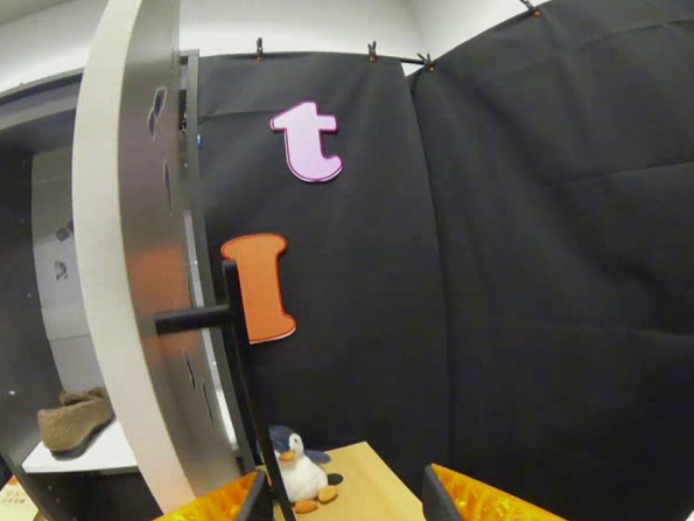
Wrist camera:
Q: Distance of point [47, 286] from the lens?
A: Approx. 57.8 centimeters.
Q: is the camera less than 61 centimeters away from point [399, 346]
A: No.
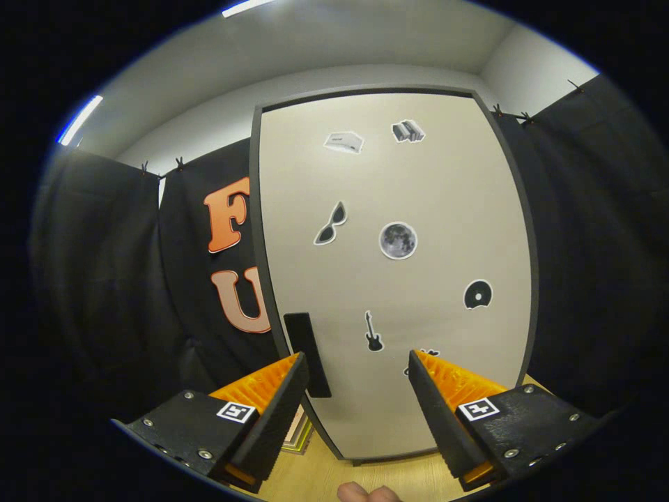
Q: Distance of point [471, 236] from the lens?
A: Approx. 20.0 centimeters.
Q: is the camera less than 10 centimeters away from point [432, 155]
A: No.
